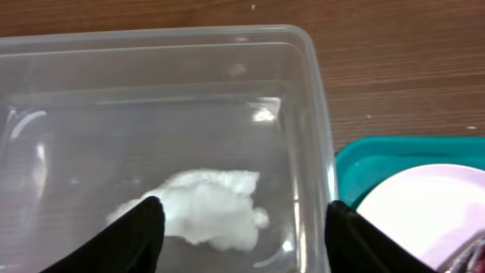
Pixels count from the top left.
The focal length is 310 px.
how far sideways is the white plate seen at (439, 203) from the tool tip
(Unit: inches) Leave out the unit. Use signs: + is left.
-6.5
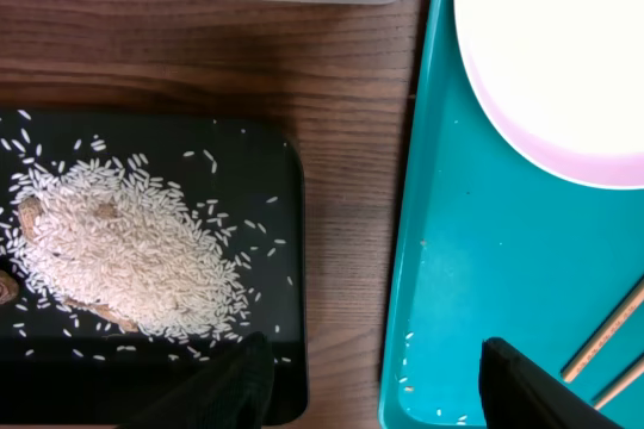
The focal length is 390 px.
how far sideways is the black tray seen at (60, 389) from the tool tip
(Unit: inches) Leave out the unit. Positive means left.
7.9
